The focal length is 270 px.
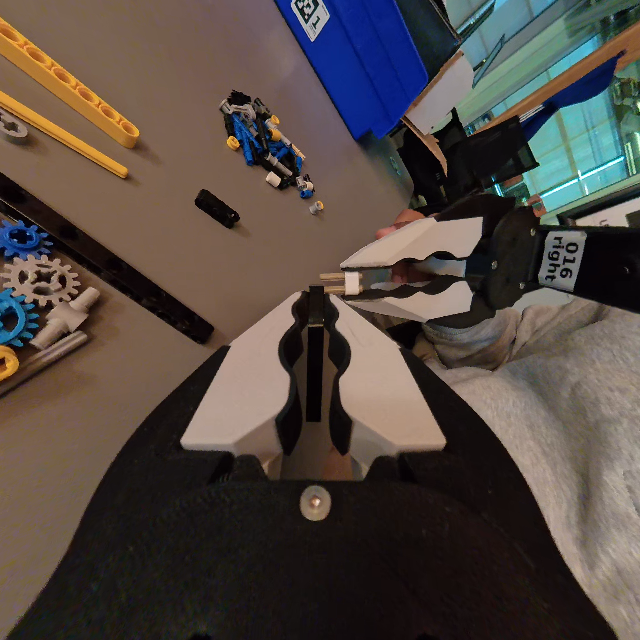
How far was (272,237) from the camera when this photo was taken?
0.183 metres

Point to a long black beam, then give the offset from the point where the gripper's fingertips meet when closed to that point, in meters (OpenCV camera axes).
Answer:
(104, 263), offset (-0.078, -0.006, -0.055)

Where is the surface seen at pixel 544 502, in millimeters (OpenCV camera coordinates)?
(145, 117, 173)

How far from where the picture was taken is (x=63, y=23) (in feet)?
0.400

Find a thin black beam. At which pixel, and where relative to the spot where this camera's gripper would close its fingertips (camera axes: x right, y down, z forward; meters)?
(314,363), offset (-0.003, 0.036, -0.018)

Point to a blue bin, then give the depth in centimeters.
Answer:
(360, 59), 30.8 centimeters

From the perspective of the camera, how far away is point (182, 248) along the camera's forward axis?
0.132 meters

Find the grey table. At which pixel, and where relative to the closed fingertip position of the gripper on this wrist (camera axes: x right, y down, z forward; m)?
(173,242), offset (-0.070, -0.023, -0.024)

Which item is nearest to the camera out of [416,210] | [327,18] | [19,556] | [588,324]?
[19,556]

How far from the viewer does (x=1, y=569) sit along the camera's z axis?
0.068 m

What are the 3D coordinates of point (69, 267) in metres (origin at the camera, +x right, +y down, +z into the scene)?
(-0.085, -0.018, 0.091)

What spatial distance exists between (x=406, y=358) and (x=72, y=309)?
111 mm

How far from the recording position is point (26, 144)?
0.323 ft

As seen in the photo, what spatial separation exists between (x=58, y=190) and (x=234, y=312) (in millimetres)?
81

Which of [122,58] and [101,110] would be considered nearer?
[101,110]

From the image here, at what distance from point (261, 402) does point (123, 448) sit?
0.033 meters

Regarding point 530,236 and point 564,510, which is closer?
point 564,510

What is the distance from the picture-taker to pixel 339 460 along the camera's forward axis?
167 millimetres

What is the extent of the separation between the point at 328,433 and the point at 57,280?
145mm

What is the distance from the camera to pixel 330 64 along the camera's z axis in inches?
12.75

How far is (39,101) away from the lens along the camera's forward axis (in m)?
0.106
